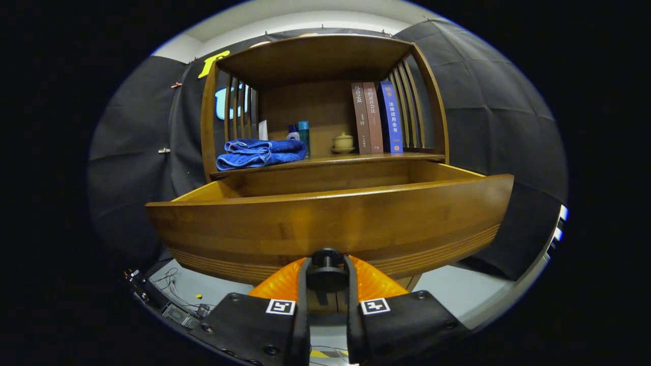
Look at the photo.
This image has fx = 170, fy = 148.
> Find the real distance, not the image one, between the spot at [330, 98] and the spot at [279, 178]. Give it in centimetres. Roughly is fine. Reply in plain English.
The spot at [330, 98] and the spot at [279, 178] sit about 44 cm from each other.
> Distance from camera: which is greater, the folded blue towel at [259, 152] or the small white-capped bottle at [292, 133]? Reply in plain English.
In terms of distance to the camera, between the folded blue towel at [259, 152] and the small white-capped bottle at [292, 133] the larger belongs to the small white-capped bottle.
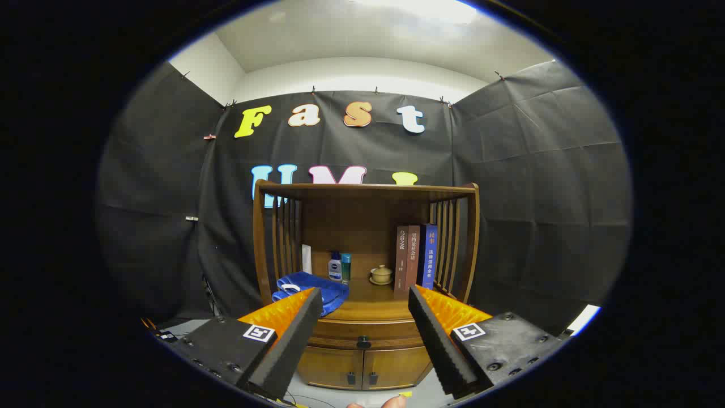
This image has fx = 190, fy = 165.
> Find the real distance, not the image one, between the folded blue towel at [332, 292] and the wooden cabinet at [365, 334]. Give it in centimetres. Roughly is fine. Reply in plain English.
The folded blue towel at [332, 292] and the wooden cabinet at [365, 334] sit about 17 cm from each other.
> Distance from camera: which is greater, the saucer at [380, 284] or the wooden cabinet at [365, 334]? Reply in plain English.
In terms of distance to the camera, between the saucer at [380, 284] and the wooden cabinet at [365, 334] the larger belongs to the saucer.
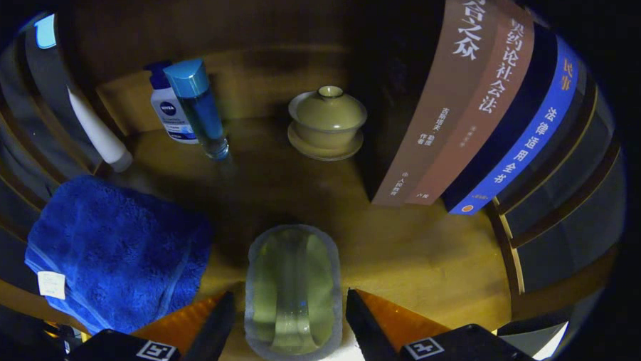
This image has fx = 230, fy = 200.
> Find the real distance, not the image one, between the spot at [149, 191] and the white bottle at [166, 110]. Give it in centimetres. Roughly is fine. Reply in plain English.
The spot at [149, 191] and the white bottle at [166, 110] sit about 11 cm from each other.
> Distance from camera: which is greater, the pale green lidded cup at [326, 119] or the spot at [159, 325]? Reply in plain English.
In terms of distance to the camera, between the pale green lidded cup at [326, 119] and the spot at [159, 325] the larger belongs to the pale green lidded cup at [326, 119].
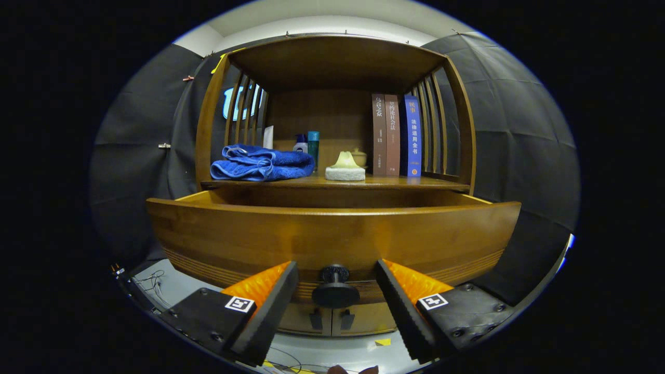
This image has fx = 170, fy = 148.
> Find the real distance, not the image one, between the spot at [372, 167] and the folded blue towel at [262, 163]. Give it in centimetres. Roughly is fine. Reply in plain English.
The spot at [372, 167] and the folded blue towel at [262, 163] sit about 29 cm from each other.
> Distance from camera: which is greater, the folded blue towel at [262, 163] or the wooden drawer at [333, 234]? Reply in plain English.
In terms of distance to the camera, between the folded blue towel at [262, 163] and the wooden drawer at [333, 234] the larger belongs to the folded blue towel.
